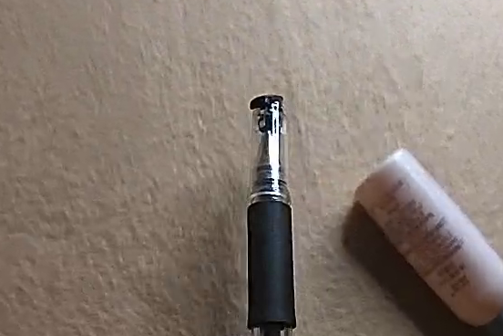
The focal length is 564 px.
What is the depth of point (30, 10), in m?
0.180
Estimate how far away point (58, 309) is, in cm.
14.2
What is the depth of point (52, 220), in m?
0.152
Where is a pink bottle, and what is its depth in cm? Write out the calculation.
Pixel: (437, 237)
Edges: (429, 285), (483, 236)
Span in the image = √((483 − 429)² + (285 − 236)²) = 73 px
Actual span ≈ 2.1 cm
Depth = focal length × actual span / span in the image = 564 × 2.1 / 73 = 16.2 cm
